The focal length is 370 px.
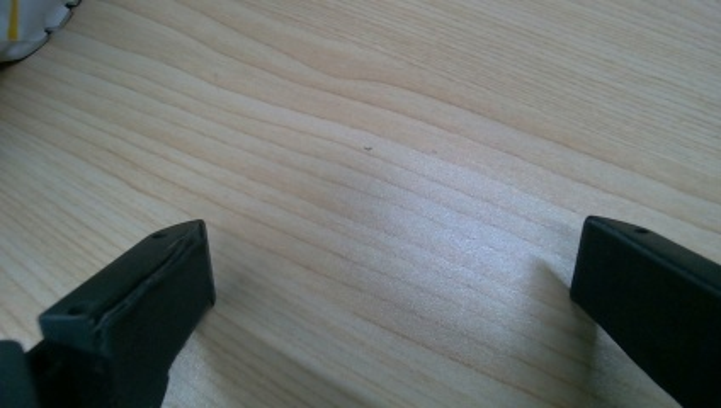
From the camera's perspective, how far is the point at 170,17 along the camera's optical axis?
0.477ft

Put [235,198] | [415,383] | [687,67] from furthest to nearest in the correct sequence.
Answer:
[687,67]
[235,198]
[415,383]

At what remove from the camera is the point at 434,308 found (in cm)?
9.6

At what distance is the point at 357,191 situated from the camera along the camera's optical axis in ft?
0.36

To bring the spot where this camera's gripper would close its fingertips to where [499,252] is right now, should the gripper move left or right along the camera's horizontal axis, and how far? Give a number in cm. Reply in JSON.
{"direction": "right", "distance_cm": 3.0}

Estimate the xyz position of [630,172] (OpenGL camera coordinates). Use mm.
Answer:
(84, 10, -114)

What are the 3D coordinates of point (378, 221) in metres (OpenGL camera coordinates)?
(0.005, -0.005, -0.106)

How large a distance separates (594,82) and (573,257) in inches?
2.69

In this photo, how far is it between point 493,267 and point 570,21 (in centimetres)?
10.9

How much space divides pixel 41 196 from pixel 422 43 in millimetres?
136

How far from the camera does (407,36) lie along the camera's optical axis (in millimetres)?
140

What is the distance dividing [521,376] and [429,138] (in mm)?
72

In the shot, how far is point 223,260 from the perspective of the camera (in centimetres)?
10.2

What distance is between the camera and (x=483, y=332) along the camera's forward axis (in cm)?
9.3

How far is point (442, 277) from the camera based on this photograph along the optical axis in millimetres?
99

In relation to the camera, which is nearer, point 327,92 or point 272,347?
point 272,347

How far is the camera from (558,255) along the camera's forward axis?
0.10 meters

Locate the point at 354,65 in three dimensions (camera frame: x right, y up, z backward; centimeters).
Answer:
(-0.2, 5.0, -13.4)

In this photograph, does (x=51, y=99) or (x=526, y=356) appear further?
(x=51, y=99)

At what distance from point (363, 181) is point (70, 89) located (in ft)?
0.36

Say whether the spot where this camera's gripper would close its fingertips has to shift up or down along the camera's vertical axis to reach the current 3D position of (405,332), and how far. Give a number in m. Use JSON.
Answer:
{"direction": "down", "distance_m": 0.026}

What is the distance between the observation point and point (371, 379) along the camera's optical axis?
8.8 cm

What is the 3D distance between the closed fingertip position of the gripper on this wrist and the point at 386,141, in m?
0.03

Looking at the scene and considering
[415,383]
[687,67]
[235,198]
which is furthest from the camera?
[687,67]

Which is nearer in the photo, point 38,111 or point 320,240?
point 320,240

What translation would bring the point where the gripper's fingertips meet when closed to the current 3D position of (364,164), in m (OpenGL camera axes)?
(-0.007, 0.019, -0.003)
